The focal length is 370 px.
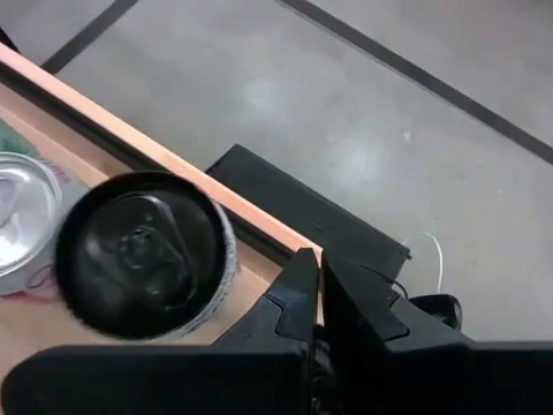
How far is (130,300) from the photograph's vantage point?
11.6cm

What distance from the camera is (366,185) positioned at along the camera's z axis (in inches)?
53.65

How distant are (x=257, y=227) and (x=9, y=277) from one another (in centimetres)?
28.3

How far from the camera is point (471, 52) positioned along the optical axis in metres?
1.56

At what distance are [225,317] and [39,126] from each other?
36.2 centimetres

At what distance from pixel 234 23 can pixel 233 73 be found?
0.802ft

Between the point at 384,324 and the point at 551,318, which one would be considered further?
the point at 551,318

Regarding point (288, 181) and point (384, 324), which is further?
point (288, 181)

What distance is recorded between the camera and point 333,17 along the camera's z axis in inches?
62.25

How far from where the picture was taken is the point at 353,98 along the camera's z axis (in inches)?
57.72

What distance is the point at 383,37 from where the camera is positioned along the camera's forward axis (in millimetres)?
1562

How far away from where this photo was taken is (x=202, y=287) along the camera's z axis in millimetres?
118

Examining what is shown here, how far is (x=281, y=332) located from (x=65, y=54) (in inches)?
68.62

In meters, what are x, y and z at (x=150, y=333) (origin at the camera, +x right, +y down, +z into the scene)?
(-0.038, 0.038, 0.114)

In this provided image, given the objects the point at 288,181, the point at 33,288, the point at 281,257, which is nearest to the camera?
the point at 33,288

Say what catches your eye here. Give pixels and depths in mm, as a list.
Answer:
- black-topped can [143,256]: 120 mm

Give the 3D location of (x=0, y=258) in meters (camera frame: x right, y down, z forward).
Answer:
(-0.108, 0.020, 0.150)

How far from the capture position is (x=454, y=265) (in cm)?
128.7
